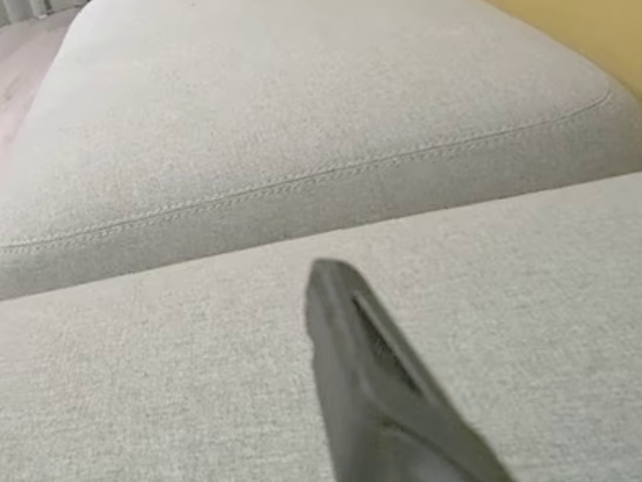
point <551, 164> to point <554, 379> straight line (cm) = 36.0
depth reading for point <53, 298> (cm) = 45.1
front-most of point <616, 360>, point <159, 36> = point <616, 360>
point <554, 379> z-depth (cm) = 31.1
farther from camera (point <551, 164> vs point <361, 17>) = point <361, 17>
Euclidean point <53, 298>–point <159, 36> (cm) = 60.3
